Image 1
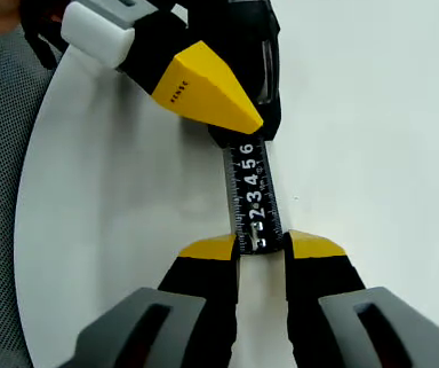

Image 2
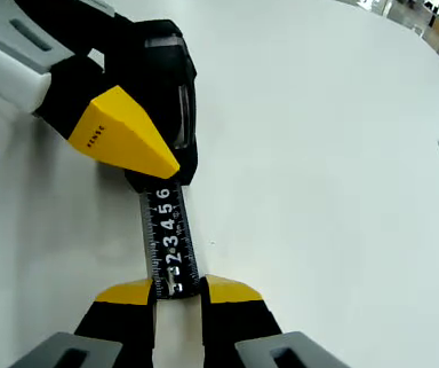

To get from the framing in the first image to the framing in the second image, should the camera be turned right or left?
Right
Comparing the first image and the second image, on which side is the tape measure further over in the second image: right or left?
Left
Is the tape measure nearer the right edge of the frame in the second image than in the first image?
No
